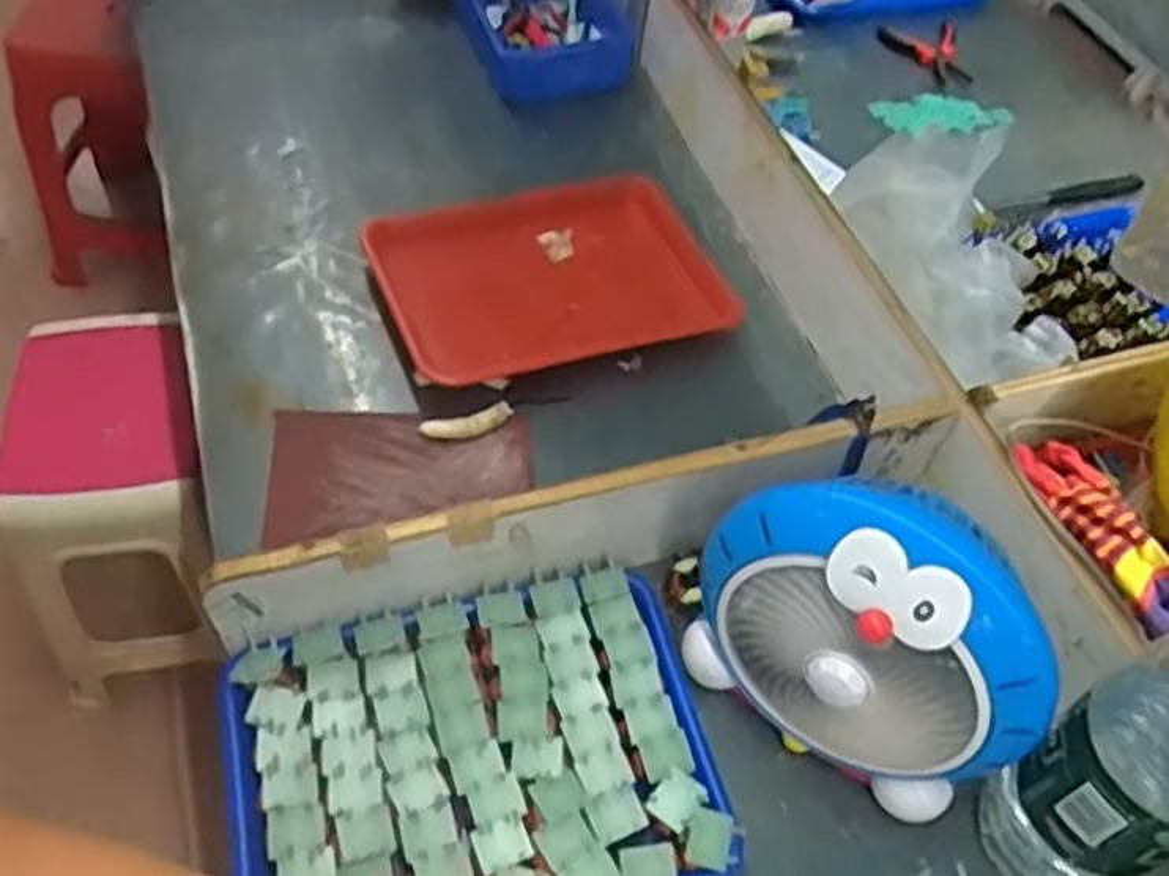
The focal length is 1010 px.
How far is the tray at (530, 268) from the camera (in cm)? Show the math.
Edge pixels: (387, 309), (704, 251)
Physical span: about 32.6 cm
Span in the image = sqrt((704 - 387)^2 + (309 - 251)^2) = 322 px
Distance = focal length * physical span / span in the image = 1010 * 32.6 / 322 = 102.3 cm
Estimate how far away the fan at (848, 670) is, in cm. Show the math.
Edge pixels: (715, 522), (1040, 742)
Physical span: about 27.0 cm
Span in the image = sqrt((1040 - 715)^2 + (742 - 522)^2) = 392 px
Distance = focal length * physical span / span in the image = 1010 * 27.0 / 392 = 69.6 cm
